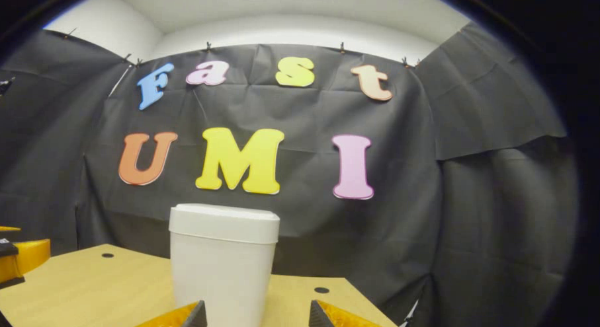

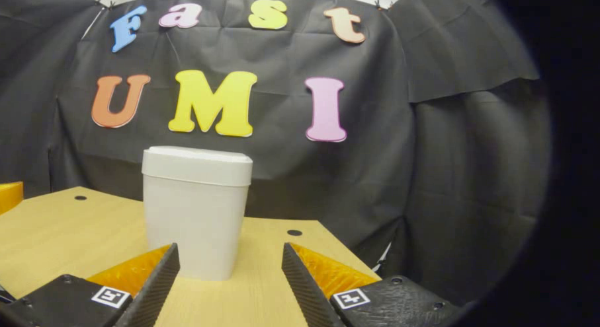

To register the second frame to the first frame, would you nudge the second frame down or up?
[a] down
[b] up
[a]
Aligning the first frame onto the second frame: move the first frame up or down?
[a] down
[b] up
[b]
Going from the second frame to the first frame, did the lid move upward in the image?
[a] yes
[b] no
[b]
